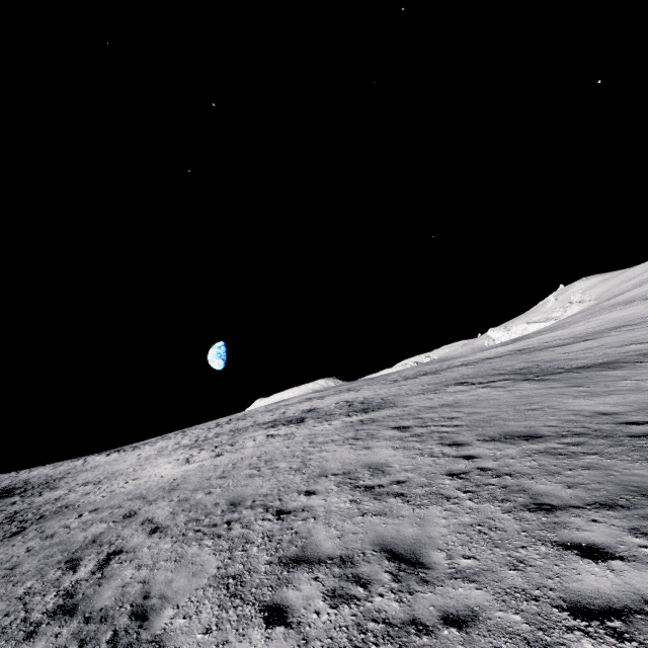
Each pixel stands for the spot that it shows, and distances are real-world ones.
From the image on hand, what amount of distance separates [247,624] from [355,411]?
16826 millimetres

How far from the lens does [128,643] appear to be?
4.45 meters

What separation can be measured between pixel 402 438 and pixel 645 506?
7.05 meters

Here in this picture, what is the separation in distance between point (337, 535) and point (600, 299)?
314 feet

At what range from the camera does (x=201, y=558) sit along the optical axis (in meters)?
6.36

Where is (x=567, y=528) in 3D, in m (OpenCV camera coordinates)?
(3.50, 2.93, 4.66)

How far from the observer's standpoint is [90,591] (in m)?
6.12

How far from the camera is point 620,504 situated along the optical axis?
16.1 feet

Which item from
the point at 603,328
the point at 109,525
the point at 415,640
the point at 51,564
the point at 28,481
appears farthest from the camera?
the point at 28,481

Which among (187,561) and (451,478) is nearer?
(187,561)

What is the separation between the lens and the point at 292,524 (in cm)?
682

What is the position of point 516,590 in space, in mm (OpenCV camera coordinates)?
(2248, 3109, 3775)

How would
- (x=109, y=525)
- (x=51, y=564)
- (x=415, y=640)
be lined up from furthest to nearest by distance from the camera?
(x=109, y=525) → (x=51, y=564) → (x=415, y=640)

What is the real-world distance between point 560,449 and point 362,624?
20.2 feet

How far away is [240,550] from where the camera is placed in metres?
6.29

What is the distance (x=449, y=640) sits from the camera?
3348mm

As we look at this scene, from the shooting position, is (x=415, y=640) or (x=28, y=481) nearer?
(x=415, y=640)

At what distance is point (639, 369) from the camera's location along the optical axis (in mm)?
13938

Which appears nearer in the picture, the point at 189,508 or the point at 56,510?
the point at 189,508

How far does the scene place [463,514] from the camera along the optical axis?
5.64m

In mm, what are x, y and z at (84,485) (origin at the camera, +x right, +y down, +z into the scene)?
(-17749, 11970, 24016)

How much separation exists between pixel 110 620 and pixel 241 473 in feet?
24.4

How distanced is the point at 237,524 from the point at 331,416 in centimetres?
1401
